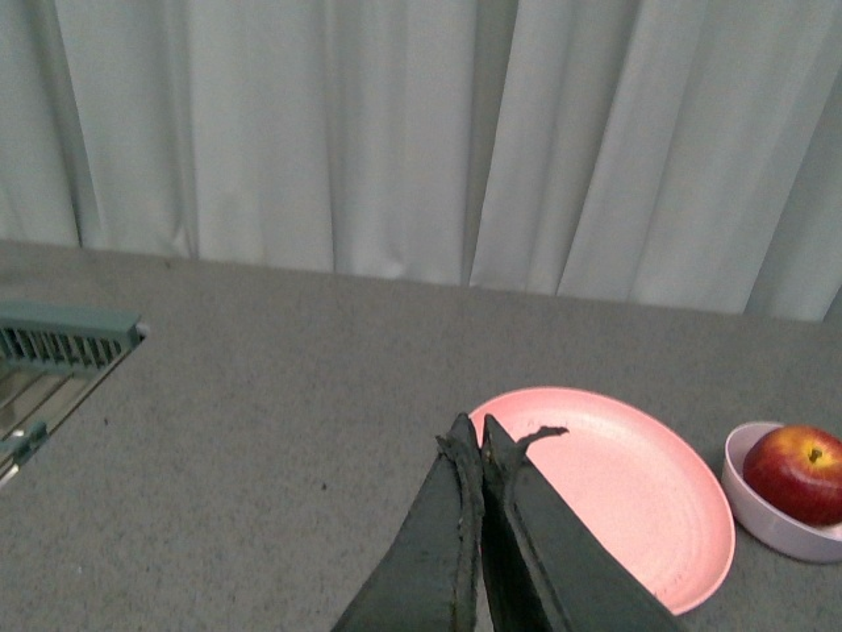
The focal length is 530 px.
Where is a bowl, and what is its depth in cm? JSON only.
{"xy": [793, 539], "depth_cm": 39.6}
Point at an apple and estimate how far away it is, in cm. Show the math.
Pixel: (793, 466)
Edge pixels: (792, 425), (792, 516)
Span in the image = 516 - 425 = 91 px
Physical span: about 7.2 cm
Distance = focal length * physical span / span in the image = 530 * 7.2 / 91 = 41.9 cm
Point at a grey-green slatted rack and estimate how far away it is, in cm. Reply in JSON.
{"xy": [59, 349], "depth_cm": 65.8}
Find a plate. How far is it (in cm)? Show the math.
Pixel: (629, 477)
Edge pixels: (527, 389), (727, 571)
Span in the image = sqrt((727 - 527)^2 + (571 - 389)^2) = 270 px
Physical span: about 21.5 cm
Distance = focal length * physical span / span in the image = 530 * 21.5 / 270 = 42.2 cm
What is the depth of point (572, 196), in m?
0.679
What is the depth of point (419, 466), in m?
0.466
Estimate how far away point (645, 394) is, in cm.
57.5
